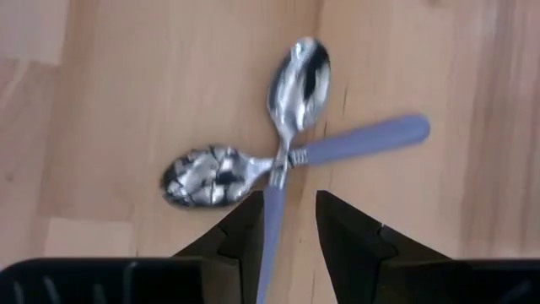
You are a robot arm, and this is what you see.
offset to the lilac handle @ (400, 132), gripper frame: 7.2 cm to the right, 0.8 cm up and 6.8 cm forward
